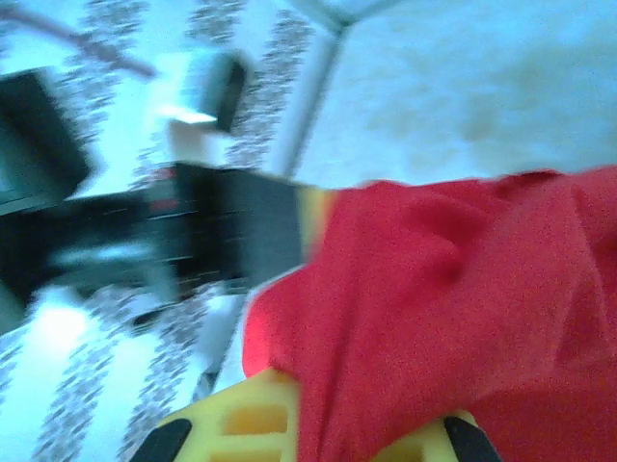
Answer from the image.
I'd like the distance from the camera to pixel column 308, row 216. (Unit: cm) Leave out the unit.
17.8
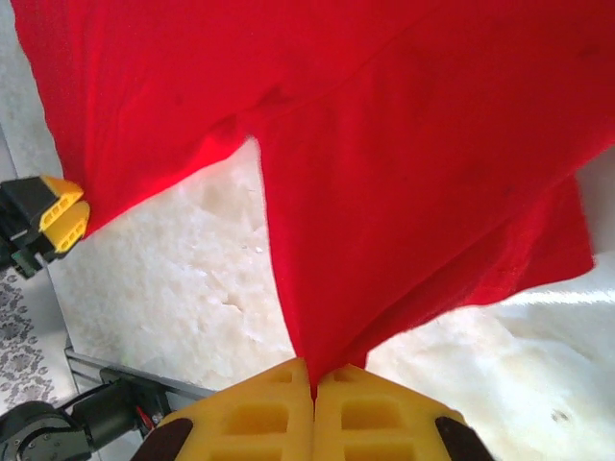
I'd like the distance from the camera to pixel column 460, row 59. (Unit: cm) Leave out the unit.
14.2
